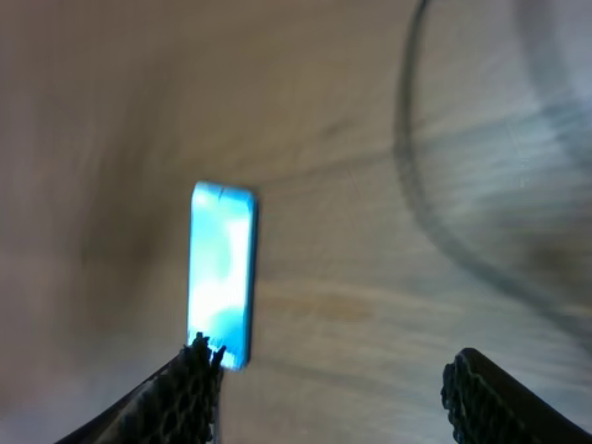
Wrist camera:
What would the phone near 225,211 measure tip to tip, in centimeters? 14.9 cm
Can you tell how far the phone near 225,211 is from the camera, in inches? 13.8 in
